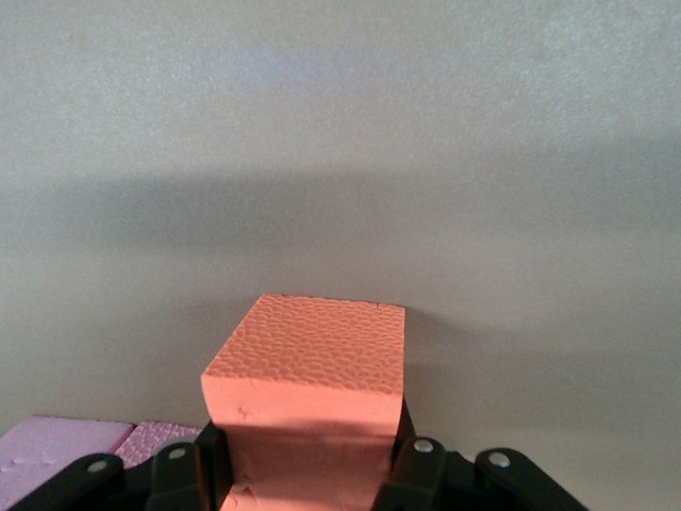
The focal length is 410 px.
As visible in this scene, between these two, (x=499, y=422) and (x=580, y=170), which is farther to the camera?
(x=499, y=422)

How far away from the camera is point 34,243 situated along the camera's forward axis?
0.600 feet

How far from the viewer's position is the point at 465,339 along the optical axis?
6.55 inches

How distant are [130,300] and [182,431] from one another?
6.9 cm

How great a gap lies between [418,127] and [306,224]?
0.180 feet

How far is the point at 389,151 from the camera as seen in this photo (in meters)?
0.149

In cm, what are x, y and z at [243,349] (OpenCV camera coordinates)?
(-3.1, 2.8, 12.6)

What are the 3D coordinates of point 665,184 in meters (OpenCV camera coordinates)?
(0.110, -0.025, 0.139)

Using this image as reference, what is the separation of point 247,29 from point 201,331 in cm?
12.4

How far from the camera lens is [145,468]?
113mm

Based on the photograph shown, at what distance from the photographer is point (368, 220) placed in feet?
0.517

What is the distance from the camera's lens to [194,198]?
0.165 m

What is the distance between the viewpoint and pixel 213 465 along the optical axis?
0.116 metres

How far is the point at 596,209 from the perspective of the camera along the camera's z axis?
145 mm

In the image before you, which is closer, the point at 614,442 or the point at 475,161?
the point at 475,161

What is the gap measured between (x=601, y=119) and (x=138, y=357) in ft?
0.699

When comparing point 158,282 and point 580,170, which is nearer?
point 580,170

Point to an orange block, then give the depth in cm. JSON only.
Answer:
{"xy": [309, 389], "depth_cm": 11.0}
